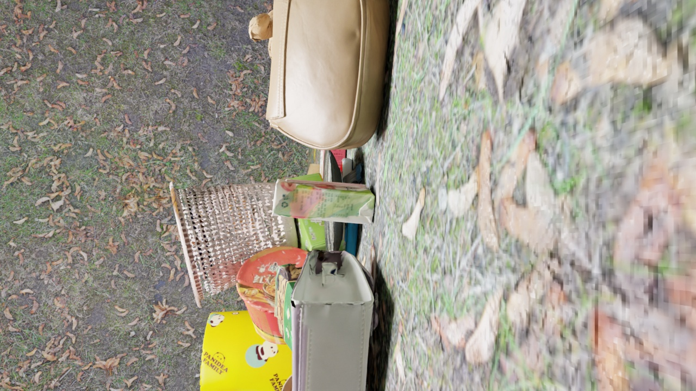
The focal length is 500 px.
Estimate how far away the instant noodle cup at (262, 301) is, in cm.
81.8
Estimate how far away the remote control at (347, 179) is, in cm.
83.0
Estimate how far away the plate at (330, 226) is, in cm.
76.3
